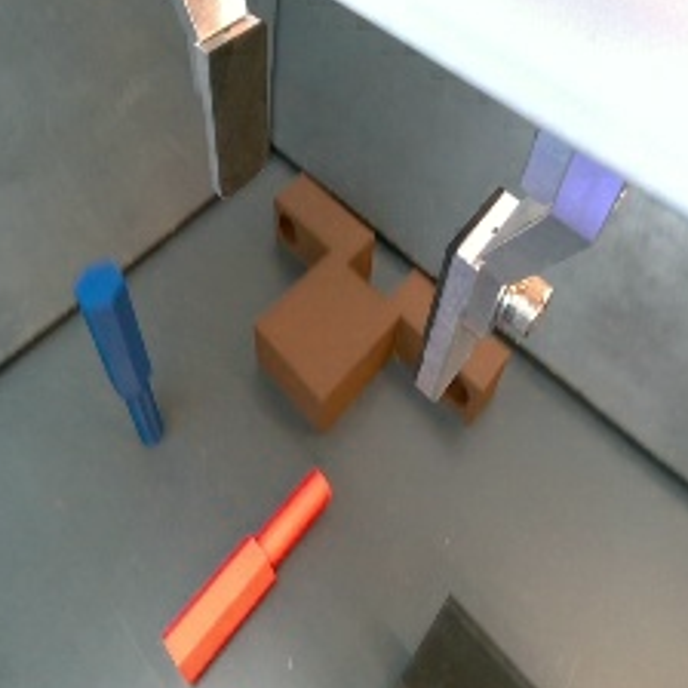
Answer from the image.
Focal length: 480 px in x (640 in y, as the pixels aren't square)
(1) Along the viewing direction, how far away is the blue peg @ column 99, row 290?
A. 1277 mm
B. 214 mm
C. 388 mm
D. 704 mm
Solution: B
